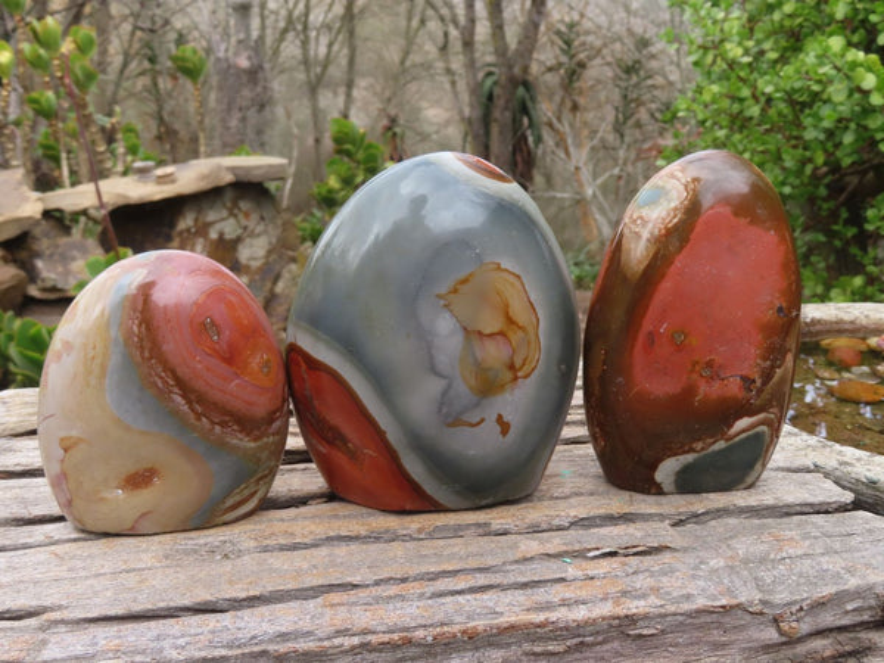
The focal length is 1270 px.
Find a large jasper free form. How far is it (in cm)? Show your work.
Pixel: (433, 341)
Edge pixels: (419, 509), (451, 155)
Size in the image = √((451 − 419)² + (509 − 155)²) = 355 px
True size ≈ 12.0 cm
Distance from the camera = focal length × true size / size in the image = 1270 × 12.0 / 355 = 42.9 cm
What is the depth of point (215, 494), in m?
0.429
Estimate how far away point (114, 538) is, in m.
0.428
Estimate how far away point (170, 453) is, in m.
0.422
